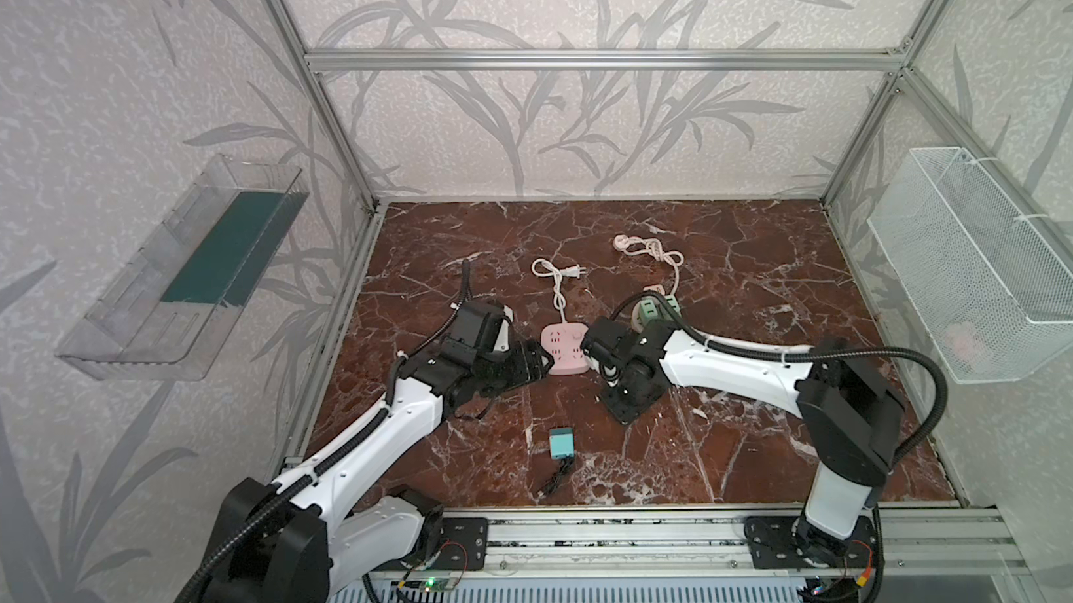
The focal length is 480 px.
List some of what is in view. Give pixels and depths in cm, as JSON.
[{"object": "beige power strip cable", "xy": [629, 244], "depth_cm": 112.6}, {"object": "white wire mesh basket", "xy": [1006, 318], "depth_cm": 62.6}, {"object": "aluminium front rail", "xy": [926, 542], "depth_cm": 76.9}]
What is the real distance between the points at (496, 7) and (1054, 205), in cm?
95.3
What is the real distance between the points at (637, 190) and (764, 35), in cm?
47.2
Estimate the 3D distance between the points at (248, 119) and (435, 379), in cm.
60.5
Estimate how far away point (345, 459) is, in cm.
46.7
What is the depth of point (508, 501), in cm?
79.5
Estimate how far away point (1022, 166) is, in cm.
74.4
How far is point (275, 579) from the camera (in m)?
0.396
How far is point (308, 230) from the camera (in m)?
1.023
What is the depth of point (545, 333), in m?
0.970
